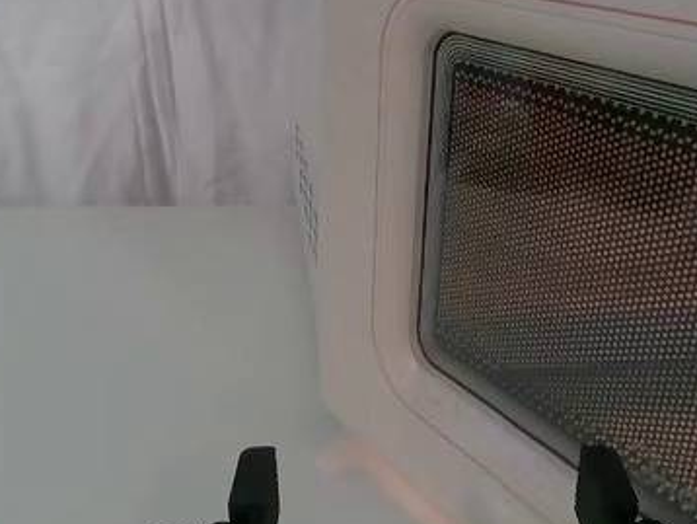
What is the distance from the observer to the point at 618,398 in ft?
0.71

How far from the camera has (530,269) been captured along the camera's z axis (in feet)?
0.78

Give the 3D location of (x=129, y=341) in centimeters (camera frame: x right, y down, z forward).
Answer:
(-12.4, 4.5, 44.9)

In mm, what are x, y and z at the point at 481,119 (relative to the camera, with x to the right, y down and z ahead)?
(41, -44, 236)

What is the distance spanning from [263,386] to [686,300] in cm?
26.1

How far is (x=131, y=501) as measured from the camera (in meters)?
0.34

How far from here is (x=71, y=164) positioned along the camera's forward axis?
0.68 m

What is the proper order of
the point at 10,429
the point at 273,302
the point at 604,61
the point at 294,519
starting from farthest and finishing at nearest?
1. the point at 273,302
2. the point at 10,429
3. the point at 294,519
4. the point at 604,61

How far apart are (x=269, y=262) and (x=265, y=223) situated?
0.231ft

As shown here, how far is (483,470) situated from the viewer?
268 millimetres

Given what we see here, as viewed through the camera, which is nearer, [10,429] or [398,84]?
[398,84]

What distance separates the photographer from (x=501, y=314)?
251 mm

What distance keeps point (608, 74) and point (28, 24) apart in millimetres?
566

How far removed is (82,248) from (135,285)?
0.08m

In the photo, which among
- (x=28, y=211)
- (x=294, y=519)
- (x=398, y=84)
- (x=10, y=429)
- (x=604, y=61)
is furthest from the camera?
(x=28, y=211)

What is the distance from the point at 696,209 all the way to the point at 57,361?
35.3cm

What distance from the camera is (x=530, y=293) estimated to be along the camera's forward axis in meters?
0.24

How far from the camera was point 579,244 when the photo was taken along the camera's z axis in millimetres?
217

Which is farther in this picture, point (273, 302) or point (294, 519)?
point (273, 302)

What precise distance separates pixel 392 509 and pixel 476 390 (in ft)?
0.29

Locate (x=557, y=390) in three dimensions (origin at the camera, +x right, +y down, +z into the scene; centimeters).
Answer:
(6.4, 3.9, 23.7)

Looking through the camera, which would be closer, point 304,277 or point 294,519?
point 294,519

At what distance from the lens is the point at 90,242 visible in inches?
22.39
